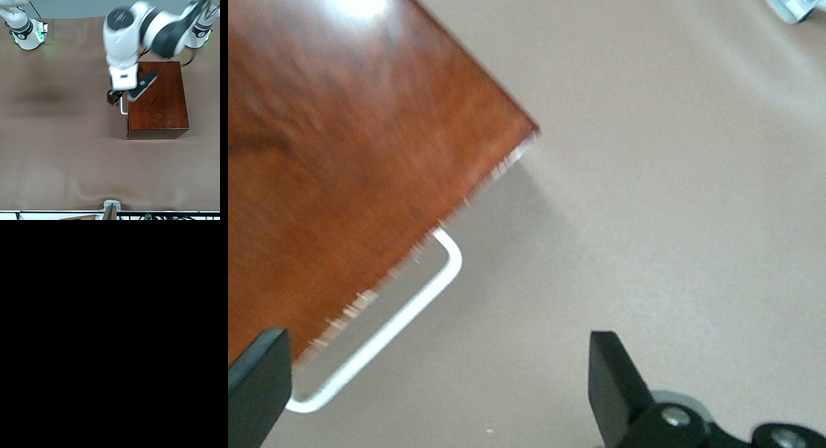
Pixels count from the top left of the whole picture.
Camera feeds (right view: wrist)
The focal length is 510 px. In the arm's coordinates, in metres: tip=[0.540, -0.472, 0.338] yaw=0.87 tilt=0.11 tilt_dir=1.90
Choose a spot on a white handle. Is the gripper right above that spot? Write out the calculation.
White handle: at (392, 323)
Going straight down, the gripper lands at: (442, 228)
Gap right in the picture ≈ -0.051 m
Gap up in the picture ≈ -0.094 m
Picture right, in the arm's axes = (cos(yaw), sin(yaw)) = (cos(0.87), sin(0.87)) = (0.645, 0.764)
Picture up, in the arm's axes = (-sin(yaw), cos(yaw)) = (-0.764, 0.645)
Move = gap right × picture right + gap up × picture up = -0.051 × (0.645, 0.764) + (-0.094) × (-0.764, 0.645) = (0.039, -0.100) m
Goal = tip + move = (0.540, -0.472) + (0.039, -0.100) = (0.579, -0.572) m
Distance to move = √(0.039² + (-0.100)²) = 0.107 m
Lined up (within 0.02 m)? 0.107 ≥ 0.02, so no
